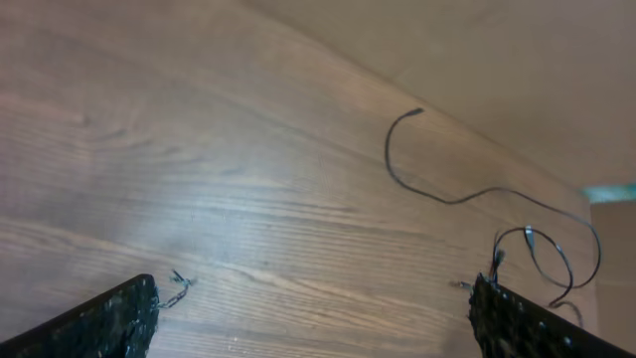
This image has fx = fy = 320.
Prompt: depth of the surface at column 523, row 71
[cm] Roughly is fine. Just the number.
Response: 52

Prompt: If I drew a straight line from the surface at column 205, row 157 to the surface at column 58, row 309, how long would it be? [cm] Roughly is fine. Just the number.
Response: 22

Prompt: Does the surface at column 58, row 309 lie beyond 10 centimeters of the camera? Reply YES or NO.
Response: YES.

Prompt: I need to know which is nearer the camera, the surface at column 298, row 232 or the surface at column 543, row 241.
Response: surface at column 298, row 232

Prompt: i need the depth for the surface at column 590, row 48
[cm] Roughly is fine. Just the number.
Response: 45

